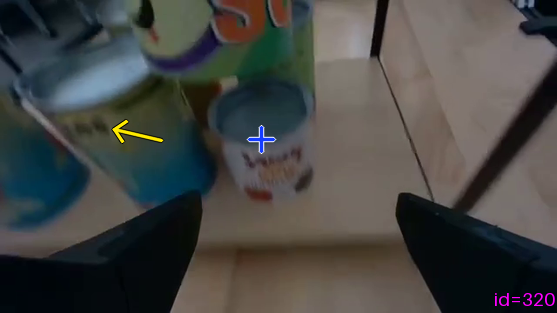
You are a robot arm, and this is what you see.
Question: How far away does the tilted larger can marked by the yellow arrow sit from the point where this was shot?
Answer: 13.8 cm

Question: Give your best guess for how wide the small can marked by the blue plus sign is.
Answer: 5.4 cm

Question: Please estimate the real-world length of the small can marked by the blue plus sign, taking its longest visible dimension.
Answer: 8.2 cm

